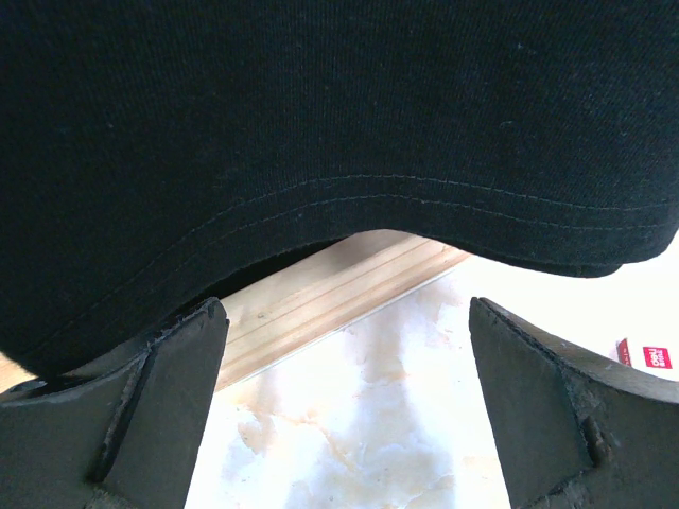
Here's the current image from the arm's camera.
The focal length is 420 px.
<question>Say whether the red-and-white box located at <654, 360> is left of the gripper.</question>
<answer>No</answer>
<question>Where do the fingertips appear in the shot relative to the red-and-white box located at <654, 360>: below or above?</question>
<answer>Above</answer>
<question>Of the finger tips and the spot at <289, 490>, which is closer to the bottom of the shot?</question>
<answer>The spot at <289, 490></answer>
